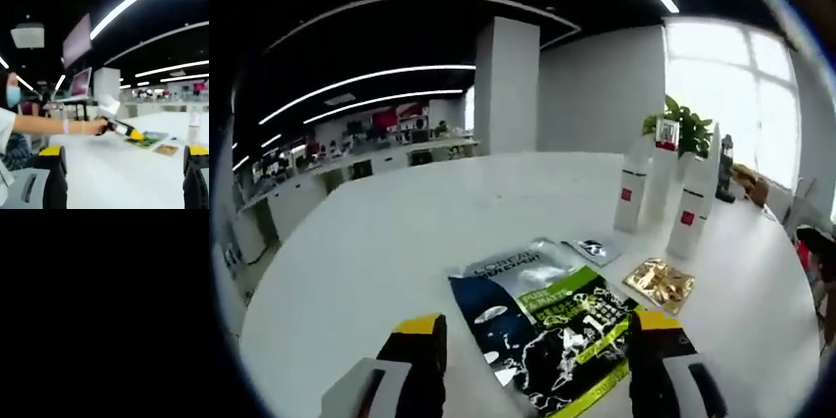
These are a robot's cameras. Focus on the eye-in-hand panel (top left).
Camera-to-screen @ (77, 42) range, in meters?
0.82

Camera-to-point (147, 40) range, in meters?
2.58

Camera-to-point (179, 134) range, in meters?
0.35

Camera-to-point (154, 107) range, in meters?
2.69

Camera-to-point (165, 109) range, in meters?
2.54

Camera-to-point (116, 30) range, in meters?
2.53

How far back from the lens is point (139, 33), in meters?
2.47

How much distance separates the camera from point (138, 151), in meters?
0.29

